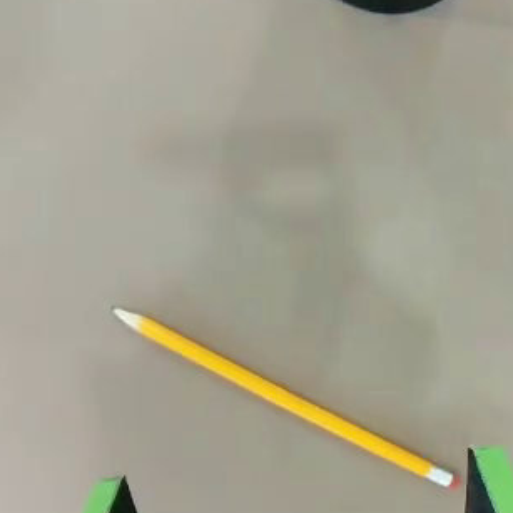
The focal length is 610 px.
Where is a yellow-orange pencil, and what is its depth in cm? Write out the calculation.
Location: (146, 326)
Edges: (113, 311), (455, 486)
Size in pixels = √((455 - 113)² + (486 - 311)²) = 384 px
True size ≈ 18.7 cm
Depth = focal length × true size / size in pixels = 610 × 18.7 / 384 = 29.7 cm
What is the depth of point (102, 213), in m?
0.269
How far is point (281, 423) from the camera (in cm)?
28.4
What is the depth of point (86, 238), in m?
0.271
